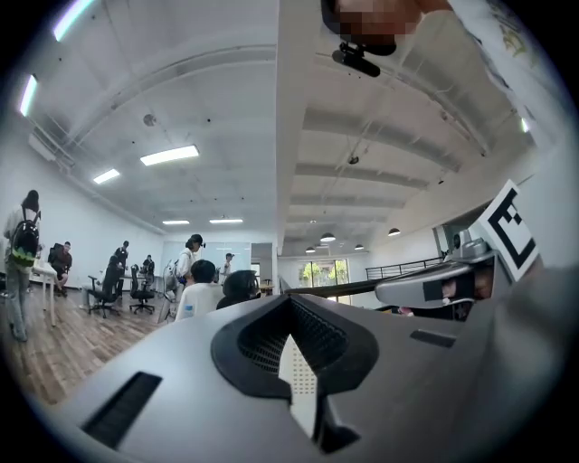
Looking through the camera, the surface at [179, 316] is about 60.9 cm away.
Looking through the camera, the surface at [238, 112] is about 189.8 cm away.
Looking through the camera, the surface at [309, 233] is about 619.7 cm away.
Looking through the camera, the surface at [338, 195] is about 479.5 cm away.
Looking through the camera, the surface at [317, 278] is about 562.3 cm away.
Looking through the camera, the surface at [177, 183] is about 335.8 cm away.
